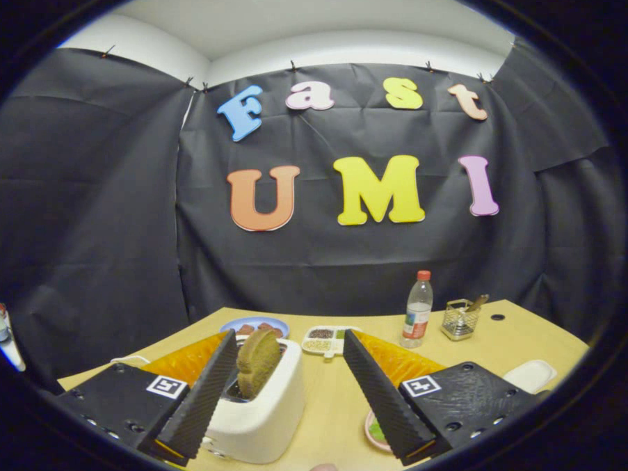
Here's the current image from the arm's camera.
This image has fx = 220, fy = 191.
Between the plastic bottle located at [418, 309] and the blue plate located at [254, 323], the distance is 47.6 cm.
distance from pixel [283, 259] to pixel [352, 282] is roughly 29.5 cm
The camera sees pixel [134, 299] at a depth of 62.9 cm.
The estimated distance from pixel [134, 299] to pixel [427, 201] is 125.9 cm.
